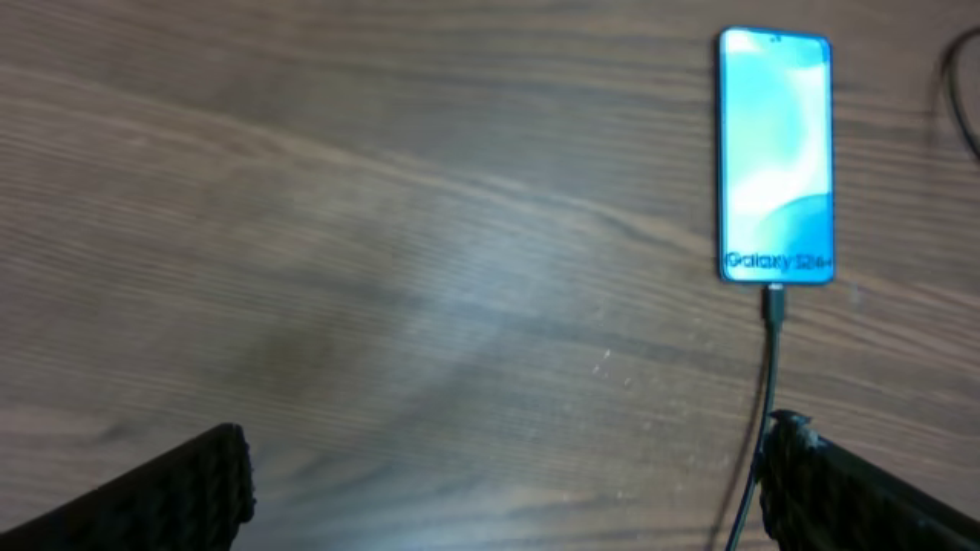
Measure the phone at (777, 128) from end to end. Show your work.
True span ≈ 15.6 cm
Endpoints: (777, 31), (777, 282)
Span in the image = 282 - 31 = 251 px
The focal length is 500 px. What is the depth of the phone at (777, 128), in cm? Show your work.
Distance = focal length · true span / span in the image = 500 · 15.6 / 251 = 31.1 cm
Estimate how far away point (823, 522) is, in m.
0.078
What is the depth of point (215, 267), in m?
0.255
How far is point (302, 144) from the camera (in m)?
0.265
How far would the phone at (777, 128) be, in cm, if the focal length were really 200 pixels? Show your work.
Distance = focal length · true span / span in the image = 200 · 15.6 / 251 = 12.4 cm
